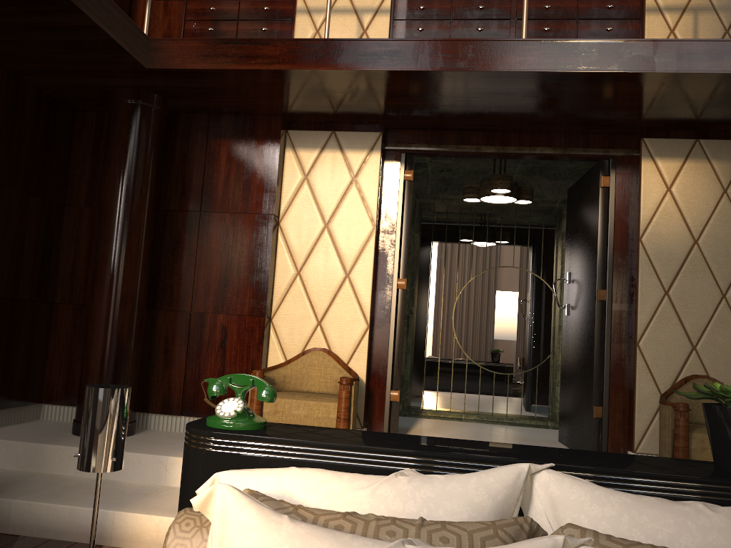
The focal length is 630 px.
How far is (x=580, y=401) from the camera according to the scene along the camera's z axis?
12.9 feet

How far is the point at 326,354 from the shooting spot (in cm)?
362

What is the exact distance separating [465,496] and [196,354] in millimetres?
2825

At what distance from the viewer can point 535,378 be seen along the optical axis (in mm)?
5399

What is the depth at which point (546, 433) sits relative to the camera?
4.77 m

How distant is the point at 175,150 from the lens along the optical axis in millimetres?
3887

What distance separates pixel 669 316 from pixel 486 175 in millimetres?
2148

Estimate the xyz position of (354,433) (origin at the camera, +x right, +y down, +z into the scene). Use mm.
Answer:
(-28, 406, 1610)

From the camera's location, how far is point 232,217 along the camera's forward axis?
12.4ft

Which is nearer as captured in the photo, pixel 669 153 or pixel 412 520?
pixel 412 520

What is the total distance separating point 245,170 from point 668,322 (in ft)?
8.44

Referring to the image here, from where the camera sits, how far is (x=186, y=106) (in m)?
3.79

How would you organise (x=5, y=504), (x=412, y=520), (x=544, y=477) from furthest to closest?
(x=5, y=504), (x=544, y=477), (x=412, y=520)

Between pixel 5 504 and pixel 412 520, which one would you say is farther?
pixel 5 504

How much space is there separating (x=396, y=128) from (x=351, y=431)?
2.64 metres

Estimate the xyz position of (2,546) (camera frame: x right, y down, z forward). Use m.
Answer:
(-1.41, 1.06, 2.47)

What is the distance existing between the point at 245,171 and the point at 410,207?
1.03 meters

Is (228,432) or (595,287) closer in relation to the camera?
(228,432)

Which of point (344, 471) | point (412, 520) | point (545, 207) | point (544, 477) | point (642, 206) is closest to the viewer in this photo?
point (412, 520)

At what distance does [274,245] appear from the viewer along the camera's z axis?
3.80 meters

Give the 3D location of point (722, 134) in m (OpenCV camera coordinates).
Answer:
(2.02, -0.79, 3.59)

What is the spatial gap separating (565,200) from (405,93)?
240cm

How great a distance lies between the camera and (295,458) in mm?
1458
